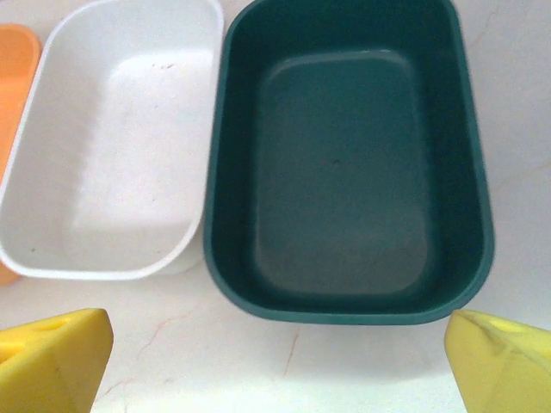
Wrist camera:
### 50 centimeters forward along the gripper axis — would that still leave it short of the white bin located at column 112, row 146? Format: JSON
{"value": false}

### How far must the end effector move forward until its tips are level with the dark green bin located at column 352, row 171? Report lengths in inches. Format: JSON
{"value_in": 7.3}

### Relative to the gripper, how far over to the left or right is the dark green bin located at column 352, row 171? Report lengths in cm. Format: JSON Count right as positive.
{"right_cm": 6.0}

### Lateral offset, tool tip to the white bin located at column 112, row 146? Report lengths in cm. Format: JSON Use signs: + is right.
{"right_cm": -15.8}

